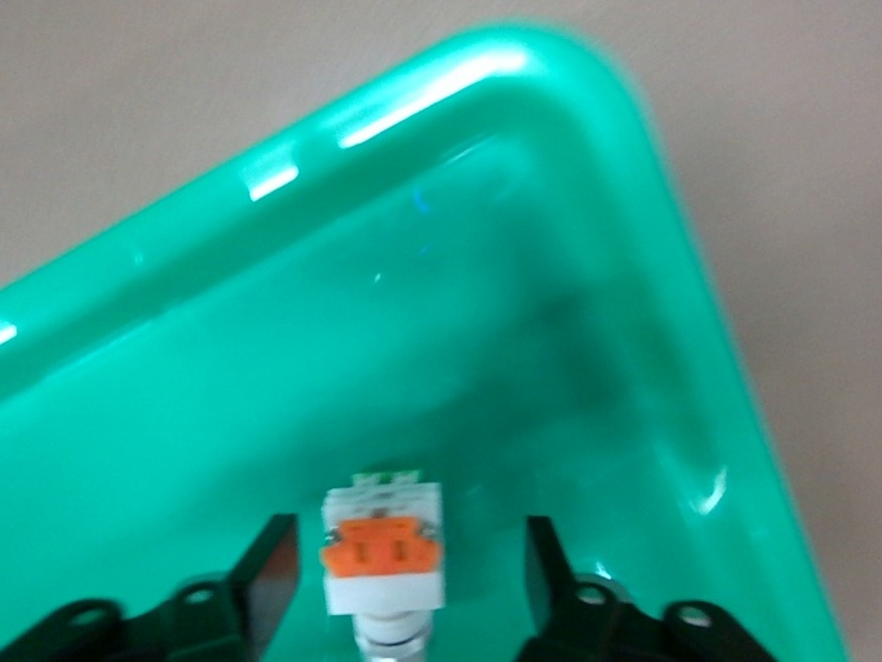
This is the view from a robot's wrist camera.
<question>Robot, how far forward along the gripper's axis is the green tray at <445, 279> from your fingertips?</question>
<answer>11 millimeters more.</answer>
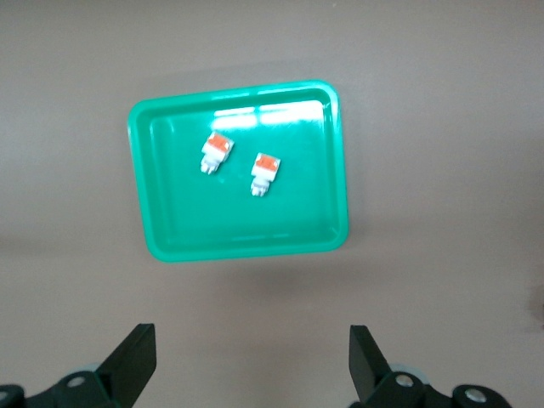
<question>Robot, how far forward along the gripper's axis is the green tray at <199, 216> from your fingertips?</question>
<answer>403 millimeters more.</answer>
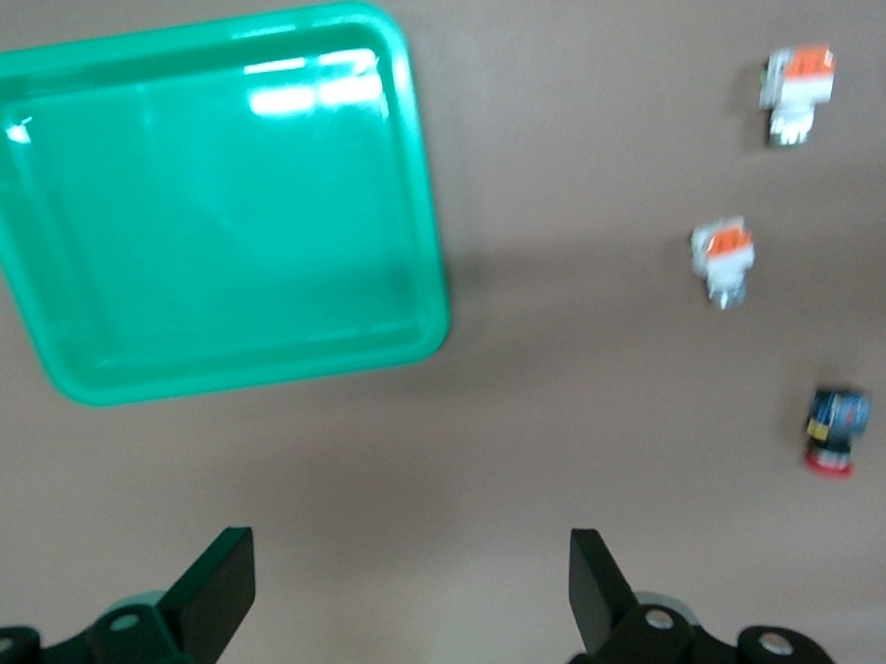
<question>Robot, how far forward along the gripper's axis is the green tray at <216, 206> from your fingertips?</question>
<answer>272 millimeters more.</answer>
